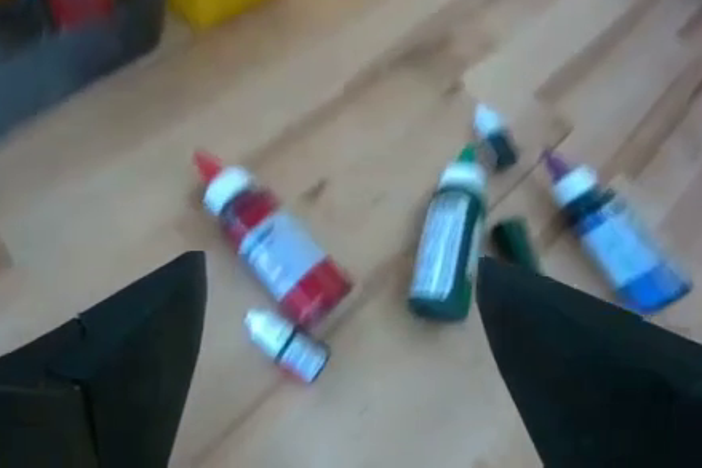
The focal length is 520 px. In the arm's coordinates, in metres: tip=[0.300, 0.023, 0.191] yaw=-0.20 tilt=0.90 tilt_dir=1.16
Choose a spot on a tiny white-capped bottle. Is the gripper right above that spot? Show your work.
Tiny white-capped bottle: at (288, 345)
Going straight down, the gripper lands at: (226, 398)
Error right in the image ≈ 0.028 m
Error up in the image ≈ 0.024 m
Image right, in the arm's axes = (cos(yaw), sin(yaw)) = (cos(-0.20), sin(-0.20)) = (0.980, -0.199)
Image up, in the arm's axes = (-sin(yaw), cos(yaw)) = (0.199, 0.980)
Move = error right × image right + error up × image up = 0.028 × (0.980, -0.199) + 0.024 × (0.199, 0.980) = (0.032, 0.018) m
Target = tip + move = (0.300, 0.023) + (0.032, 0.018) = (0.332, 0.041) m
Distance to move = √(0.032² + 0.018²) = 0.037 m
Lined up (within 0.02 m)? 0.037 ≥ 0.02, so no
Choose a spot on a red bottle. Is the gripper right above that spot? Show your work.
Red bottle: at (274, 240)
Going straight down, the gripper lands at: (226, 398)
Error right in the image ≈ 0.015 m
Error up in the image ≈ 0.075 m
Image right, in the arm's axes = (cos(yaw), sin(yaw)) = (cos(-0.20), sin(-0.20)) = (0.980, -0.199)
Image up, in the arm's axes = (-sin(yaw), cos(yaw)) = (0.199, 0.980)
Move = error right × image right + error up × image up = 0.015 × (0.980, -0.199) + 0.075 × (0.199, 0.980) = (0.030, 0.071) m
Target = tip + move = (0.300, 0.023) + (0.030, 0.071) = (0.330, 0.094) m
Distance to move = √(0.030² + 0.071²) = 0.077 m
Lined up (within 0.02 m)? 0.077 ≥ 0.02, so no
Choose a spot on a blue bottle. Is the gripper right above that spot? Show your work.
Blue bottle: at (613, 235)
Going straight down, the gripper lands at: (226, 398)
Error right in the image ≈ 0.228 m
Error up in the image ≈ 0.095 m
Image right, in the arm's axes = (cos(yaw), sin(yaw)) = (cos(-0.20), sin(-0.20)) = (0.980, -0.199)
Image up, in the arm's axes = (-sin(yaw), cos(yaw)) = (0.199, 0.980)
Move = error right × image right + error up × image up = 0.228 × (0.980, -0.199) + 0.095 × (0.199, 0.980) = (0.242, 0.048) m
Target = tip + move = (0.300, 0.023) + (0.242, 0.048) = (0.542, 0.071) m
Distance to move = √(0.242² + 0.048²) = 0.247 m
Lined up (within 0.02 m)? 0.247 ≥ 0.02, so no
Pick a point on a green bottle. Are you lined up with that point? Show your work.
Green bottle: at (448, 235)
Going straight down, the gripper lands at: (226, 398)
Error right in the image ≈ 0.115 m
Error up in the image ≈ 0.084 m
Image right, in the arm's axes = (cos(yaw), sin(yaw)) = (cos(-0.20), sin(-0.20)) = (0.980, -0.199)
Image up, in the arm's axes = (-sin(yaw), cos(yaw)) = (0.199, 0.980)
Move = error right × image right + error up × image up = 0.115 × (0.980, -0.199) + 0.084 × (0.199, 0.980) = (0.129, 0.059) m
Target = tip + move = (0.300, 0.023) + (0.129, 0.059) = (0.429, 0.082) m
Distance to move = √(0.129² + 0.059²) = 0.142 m
Lined up (within 0.02 m)? 0.142 ≥ 0.02, so no
